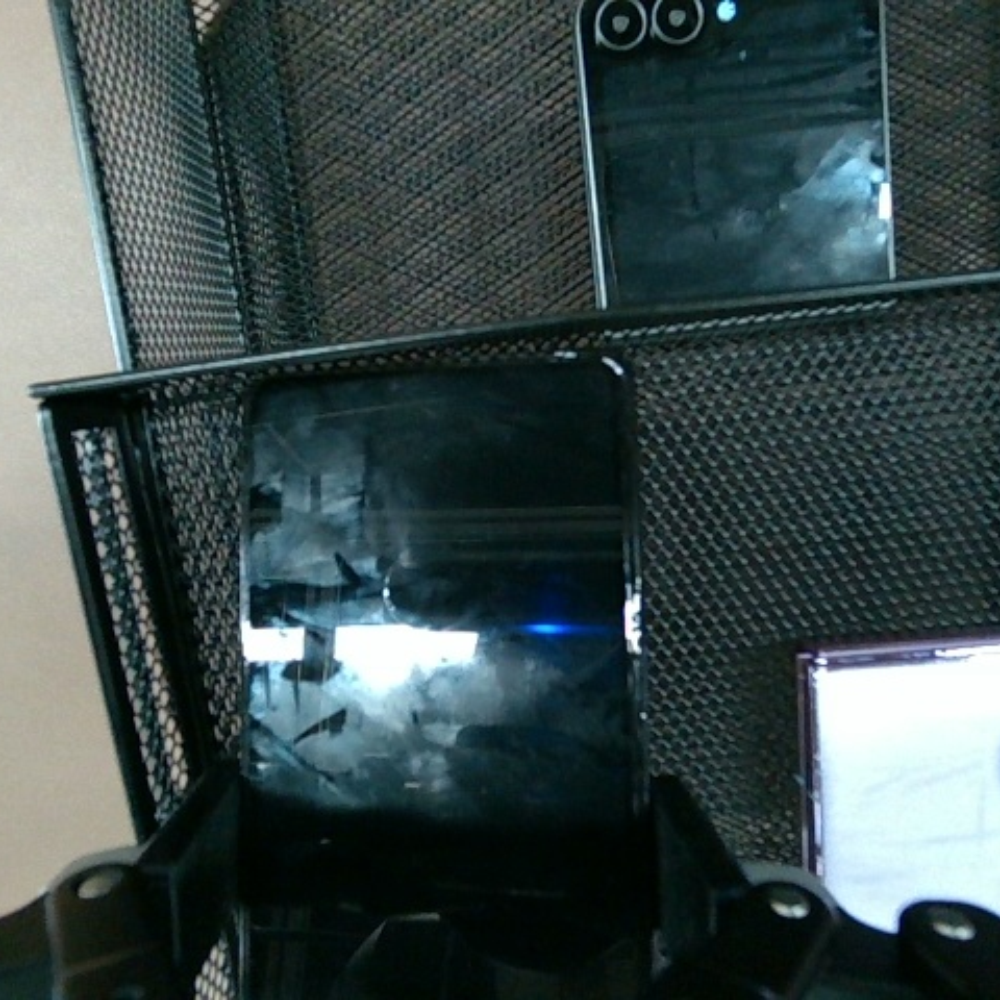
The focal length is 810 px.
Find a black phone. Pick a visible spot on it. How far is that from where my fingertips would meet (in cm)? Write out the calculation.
Where the fingertips would meet: at (456, 796), depth ≈ 16.4 cm
Black phone: at (734, 113), depth ≈ 18.7 cm
Forward = object depth - fingertip depth = 18.7 - 16.4 = 2.3 cm
Right of the fingertips ≈ 6.3 cm
Down from the fingertips ≈ -15.1 cm
Straight-line distance = √(forward² + right² + down²) = √(2.3² + 6.3² + (-15.1)²) = 16.5 cm
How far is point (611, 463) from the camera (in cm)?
14.2
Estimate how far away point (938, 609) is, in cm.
29.0
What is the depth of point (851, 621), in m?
0.292
